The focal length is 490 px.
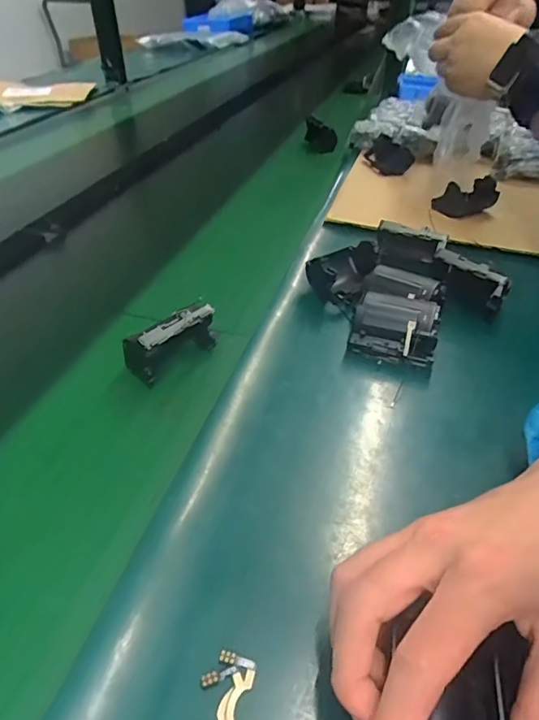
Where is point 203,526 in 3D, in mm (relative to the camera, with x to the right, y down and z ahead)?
(-38, 95, 282)

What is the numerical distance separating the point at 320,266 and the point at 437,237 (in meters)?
0.13

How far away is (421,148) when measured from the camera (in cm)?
71.4

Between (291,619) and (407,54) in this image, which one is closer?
(291,619)

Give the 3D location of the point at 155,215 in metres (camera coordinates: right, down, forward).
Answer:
(-0.328, -0.414, 1.420)

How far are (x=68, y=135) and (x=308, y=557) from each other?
1148 millimetres

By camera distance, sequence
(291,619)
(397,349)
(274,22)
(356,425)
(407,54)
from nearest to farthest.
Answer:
(291,619), (356,425), (397,349), (407,54), (274,22)

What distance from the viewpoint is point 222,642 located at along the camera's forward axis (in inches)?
9.35

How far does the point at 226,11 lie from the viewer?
1.86 meters

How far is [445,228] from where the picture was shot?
2.053ft

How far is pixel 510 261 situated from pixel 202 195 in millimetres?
1001

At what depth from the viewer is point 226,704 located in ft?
0.72

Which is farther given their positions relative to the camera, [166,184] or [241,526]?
[166,184]

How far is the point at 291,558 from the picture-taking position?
0.28 metres

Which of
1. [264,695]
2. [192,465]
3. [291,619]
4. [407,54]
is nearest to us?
[264,695]

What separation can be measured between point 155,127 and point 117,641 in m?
1.32

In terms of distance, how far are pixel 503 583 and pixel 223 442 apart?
0.19 m

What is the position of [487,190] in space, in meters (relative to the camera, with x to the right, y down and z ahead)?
(0.272, -0.211, 0.616)

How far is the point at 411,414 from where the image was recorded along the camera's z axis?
0.37 m

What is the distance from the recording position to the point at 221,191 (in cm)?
133.6

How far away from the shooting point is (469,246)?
55.1 centimetres
